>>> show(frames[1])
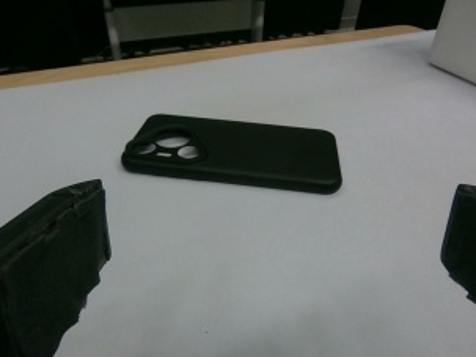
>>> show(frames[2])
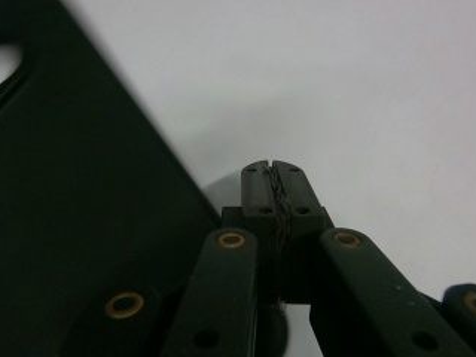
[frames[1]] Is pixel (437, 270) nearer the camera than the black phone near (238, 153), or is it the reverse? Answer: pixel (437, 270)
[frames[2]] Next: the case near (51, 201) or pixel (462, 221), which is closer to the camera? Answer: case near (51, 201)
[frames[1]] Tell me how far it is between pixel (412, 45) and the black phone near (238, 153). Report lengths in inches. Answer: 16.7
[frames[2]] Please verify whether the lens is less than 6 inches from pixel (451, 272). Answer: Yes.
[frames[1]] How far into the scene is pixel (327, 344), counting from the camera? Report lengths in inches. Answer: 6.3
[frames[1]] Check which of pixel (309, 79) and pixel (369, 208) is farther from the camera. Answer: pixel (309, 79)
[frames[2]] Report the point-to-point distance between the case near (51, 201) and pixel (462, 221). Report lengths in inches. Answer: 5.5
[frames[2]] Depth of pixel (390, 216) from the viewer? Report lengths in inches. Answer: 4.5
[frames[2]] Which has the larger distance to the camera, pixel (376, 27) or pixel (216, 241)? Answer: pixel (376, 27)
